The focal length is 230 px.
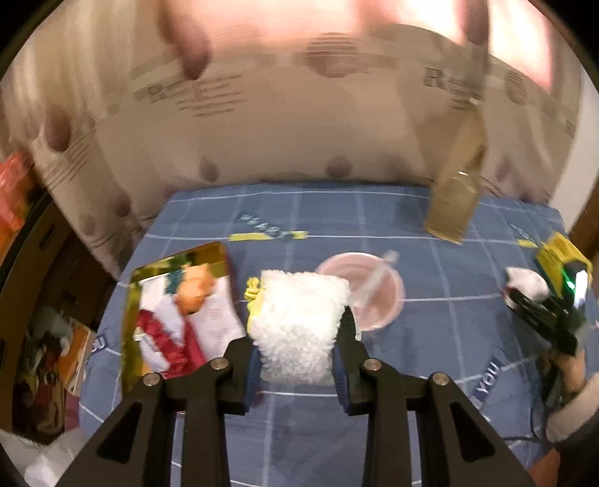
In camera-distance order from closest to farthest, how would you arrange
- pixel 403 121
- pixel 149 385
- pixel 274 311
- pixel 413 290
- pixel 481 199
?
pixel 149 385
pixel 274 311
pixel 413 290
pixel 403 121
pixel 481 199

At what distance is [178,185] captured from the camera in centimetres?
52.5

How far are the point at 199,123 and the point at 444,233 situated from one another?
523mm

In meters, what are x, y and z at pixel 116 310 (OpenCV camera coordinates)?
(-0.323, 0.095, 0.314)

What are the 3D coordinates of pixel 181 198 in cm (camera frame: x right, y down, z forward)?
(-28.4, -14.7, 50.8)

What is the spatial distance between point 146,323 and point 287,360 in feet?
0.751

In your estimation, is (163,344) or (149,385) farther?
(163,344)

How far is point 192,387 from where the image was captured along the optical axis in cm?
6.2

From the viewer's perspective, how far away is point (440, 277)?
31.3cm

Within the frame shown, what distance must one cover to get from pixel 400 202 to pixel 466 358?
325 mm

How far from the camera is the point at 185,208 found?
0.480 metres

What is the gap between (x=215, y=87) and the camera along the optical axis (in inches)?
12.49

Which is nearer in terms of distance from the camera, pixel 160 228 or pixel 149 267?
pixel 149 267

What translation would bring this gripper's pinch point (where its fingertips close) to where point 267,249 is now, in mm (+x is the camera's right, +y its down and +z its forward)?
(-46, -49, 252)

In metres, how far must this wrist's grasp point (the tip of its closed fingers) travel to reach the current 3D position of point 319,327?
0.037

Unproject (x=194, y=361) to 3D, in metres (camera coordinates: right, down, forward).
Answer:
(-0.105, 0.108, 0.205)

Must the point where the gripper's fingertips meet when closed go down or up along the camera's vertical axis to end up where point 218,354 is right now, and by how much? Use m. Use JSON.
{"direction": "down", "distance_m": 0.071}

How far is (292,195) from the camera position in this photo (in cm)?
46.6

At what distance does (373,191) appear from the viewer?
0.454 meters

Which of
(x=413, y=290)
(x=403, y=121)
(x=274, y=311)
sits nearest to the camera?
(x=274, y=311)

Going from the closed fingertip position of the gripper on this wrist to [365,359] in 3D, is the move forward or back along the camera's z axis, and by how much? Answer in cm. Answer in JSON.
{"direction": "back", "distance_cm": 5.1}

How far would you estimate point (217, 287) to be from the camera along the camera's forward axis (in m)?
0.294

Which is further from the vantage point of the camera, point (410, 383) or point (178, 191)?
point (178, 191)

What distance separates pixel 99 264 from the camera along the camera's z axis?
0.671 meters

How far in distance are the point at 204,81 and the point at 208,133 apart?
11.7cm

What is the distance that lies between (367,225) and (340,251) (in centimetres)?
8.0

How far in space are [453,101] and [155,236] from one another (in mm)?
675
